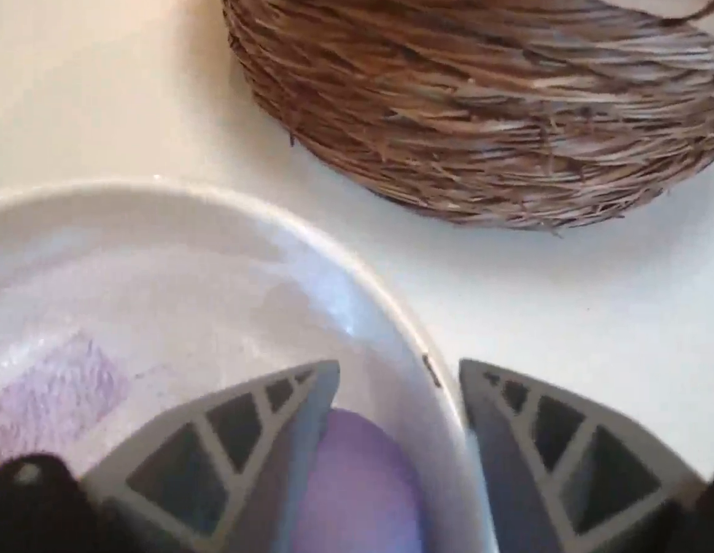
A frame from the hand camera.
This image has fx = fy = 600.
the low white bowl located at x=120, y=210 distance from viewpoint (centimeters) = 13
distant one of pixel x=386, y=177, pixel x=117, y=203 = pixel x=386, y=177
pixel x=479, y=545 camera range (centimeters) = 11
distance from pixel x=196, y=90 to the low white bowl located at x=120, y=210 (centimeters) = 10
